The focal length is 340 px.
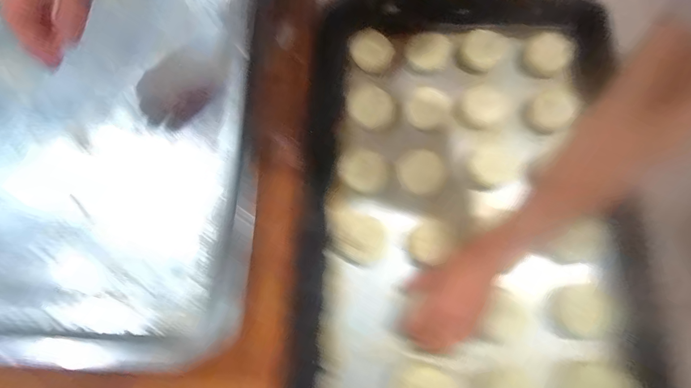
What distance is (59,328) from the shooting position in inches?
13.07

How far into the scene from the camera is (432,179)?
45.3cm

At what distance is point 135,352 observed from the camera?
0.30m

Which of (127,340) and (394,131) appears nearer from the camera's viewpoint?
(127,340)

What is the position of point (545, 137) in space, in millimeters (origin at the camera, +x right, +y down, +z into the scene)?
(273, -76, 464)

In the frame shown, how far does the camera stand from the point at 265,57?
0.44 metres

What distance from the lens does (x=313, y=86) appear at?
0.48m

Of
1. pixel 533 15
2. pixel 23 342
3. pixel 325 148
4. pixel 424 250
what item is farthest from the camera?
pixel 533 15

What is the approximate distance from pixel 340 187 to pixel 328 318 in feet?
0.55

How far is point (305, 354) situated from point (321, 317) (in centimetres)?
4.6

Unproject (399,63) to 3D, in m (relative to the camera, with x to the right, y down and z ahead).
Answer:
(0.079, -0.191, 0.497)

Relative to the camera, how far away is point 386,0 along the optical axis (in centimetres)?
53.5

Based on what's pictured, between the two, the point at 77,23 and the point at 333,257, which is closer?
the point at 77,23

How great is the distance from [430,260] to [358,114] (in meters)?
0.22

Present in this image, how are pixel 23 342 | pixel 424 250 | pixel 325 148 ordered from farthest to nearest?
pixel 325 148 > pixel 424 250 > pixel 23 342

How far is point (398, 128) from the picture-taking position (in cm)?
47.7

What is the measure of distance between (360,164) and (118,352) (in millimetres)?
322

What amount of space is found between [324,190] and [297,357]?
204 mm

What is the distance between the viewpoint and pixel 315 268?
1.423ft

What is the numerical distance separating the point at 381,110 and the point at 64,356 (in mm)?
428

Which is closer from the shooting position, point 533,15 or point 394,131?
point 394,131

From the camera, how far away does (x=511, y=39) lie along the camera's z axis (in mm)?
492

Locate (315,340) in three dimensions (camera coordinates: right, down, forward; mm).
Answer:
(-36, 176, 409)
